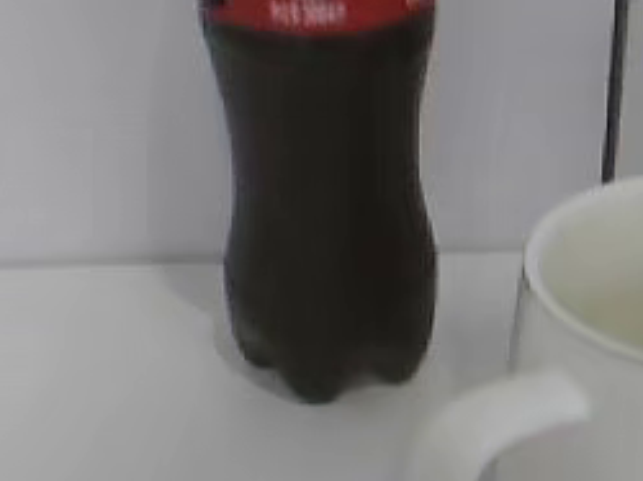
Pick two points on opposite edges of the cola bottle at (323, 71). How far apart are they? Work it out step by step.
Physical size ~ 5.4 cm
Edge pixels: (215, 72), (426, 71)
Apparent size = sqrt((426 - 215)**2 + (72 - 71)**2) = 211 px
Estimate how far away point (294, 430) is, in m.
0.351
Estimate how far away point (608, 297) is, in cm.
28.3
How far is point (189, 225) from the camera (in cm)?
43.1
